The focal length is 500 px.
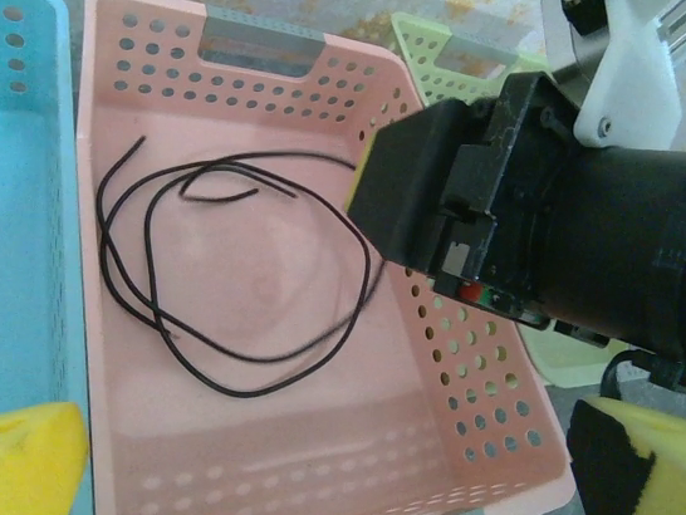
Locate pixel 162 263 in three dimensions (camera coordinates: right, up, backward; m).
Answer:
(-0.103, -0.003, -0.279)

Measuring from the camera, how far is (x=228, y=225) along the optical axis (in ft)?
1.021

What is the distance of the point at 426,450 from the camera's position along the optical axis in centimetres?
30.2

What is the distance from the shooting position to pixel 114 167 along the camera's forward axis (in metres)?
0.288

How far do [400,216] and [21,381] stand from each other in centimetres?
18.8

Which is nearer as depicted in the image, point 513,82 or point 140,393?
point 513,82

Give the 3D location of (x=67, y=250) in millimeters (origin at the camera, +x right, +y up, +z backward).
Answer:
(-103, 3, -178)

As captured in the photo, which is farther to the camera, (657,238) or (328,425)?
(328,425)

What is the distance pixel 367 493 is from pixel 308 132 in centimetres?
25.7

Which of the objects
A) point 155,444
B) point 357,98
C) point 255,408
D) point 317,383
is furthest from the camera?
point 357,98

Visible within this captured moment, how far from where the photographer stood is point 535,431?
0.256 metres

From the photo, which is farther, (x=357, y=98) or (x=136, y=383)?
(x=357, y=98)

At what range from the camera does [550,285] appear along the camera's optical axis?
14.4cm

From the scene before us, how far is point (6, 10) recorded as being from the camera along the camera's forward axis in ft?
0.749

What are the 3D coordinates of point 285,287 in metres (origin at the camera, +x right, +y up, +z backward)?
(-0.036, -0.018, -0.310)

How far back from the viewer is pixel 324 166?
378mm

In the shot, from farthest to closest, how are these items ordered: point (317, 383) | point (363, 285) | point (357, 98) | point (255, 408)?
point (357, 98) > point (363, 285) > point (317, 383) > point (255, 408)

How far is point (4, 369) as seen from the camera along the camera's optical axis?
218 millimetres

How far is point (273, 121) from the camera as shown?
366 millimetres

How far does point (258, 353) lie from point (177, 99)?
0.177m

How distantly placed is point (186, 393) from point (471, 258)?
0.177 m

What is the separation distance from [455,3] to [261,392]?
1.232 ft

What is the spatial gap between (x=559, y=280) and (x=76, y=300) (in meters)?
0.159
